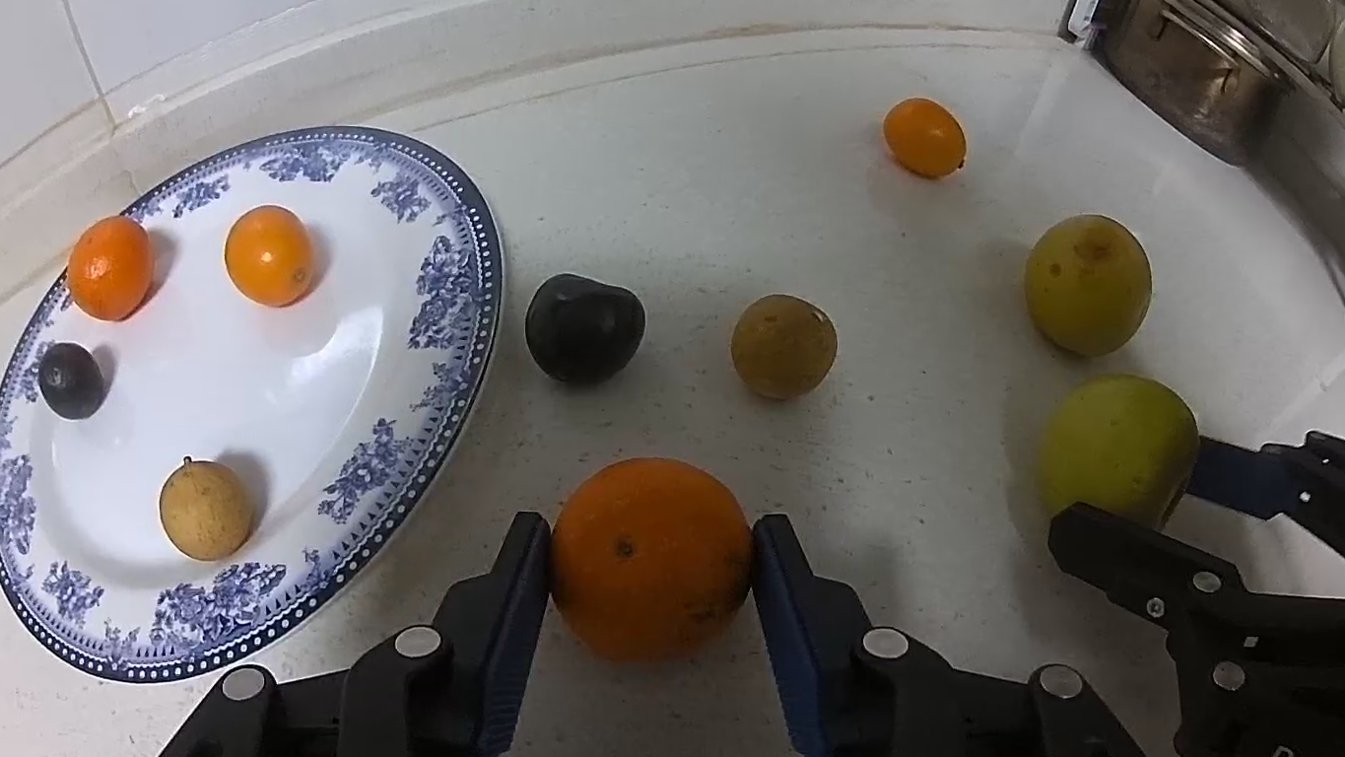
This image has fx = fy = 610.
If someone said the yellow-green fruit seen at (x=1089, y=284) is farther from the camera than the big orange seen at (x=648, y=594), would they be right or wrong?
right
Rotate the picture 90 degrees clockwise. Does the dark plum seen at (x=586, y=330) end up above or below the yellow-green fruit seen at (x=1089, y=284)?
above
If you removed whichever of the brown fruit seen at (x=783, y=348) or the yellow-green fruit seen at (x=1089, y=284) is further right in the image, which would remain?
the brown fruit
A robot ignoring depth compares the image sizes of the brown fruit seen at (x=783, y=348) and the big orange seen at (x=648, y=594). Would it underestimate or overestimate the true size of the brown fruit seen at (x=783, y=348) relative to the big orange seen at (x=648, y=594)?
underestimate
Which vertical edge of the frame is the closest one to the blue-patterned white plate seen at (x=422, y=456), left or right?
left
